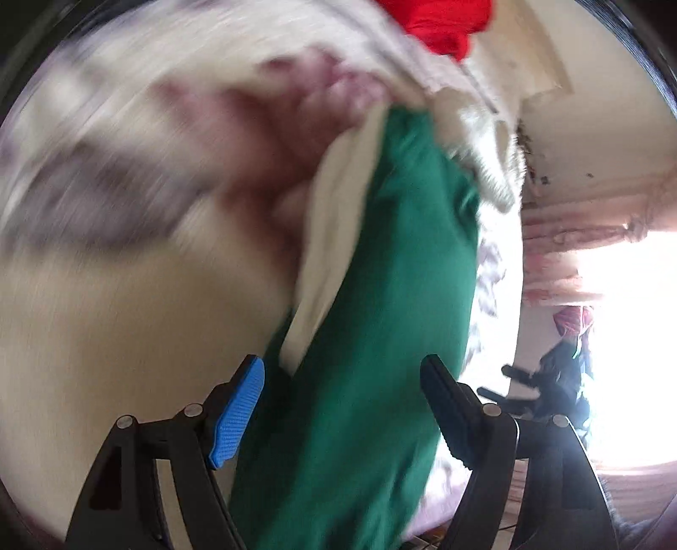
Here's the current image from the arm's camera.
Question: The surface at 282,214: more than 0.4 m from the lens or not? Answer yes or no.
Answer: No.

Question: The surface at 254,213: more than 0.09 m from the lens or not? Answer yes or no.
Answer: Yes.

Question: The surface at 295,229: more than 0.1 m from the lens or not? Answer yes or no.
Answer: Yes.

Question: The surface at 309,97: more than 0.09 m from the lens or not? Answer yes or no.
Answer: Yes.

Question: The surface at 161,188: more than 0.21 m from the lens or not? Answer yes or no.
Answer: No.

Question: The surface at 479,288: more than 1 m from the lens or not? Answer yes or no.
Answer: No.

